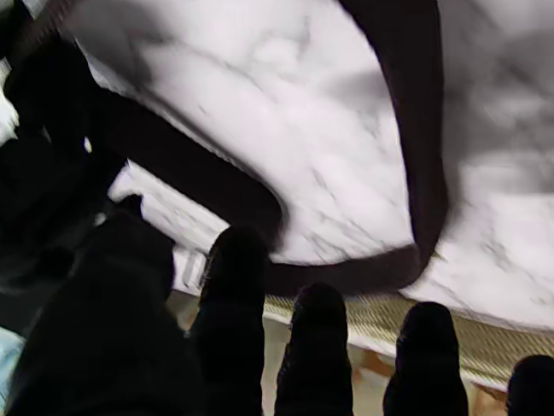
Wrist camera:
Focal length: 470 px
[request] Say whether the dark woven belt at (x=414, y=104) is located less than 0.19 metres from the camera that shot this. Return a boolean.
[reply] True
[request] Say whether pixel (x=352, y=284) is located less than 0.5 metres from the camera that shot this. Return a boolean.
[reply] True
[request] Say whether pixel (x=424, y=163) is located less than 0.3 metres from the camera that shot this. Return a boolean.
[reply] True
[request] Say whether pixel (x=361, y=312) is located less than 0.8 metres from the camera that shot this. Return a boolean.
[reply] True
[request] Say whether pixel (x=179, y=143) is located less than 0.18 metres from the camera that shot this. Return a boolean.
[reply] False
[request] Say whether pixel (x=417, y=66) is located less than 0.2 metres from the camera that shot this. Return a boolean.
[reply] True
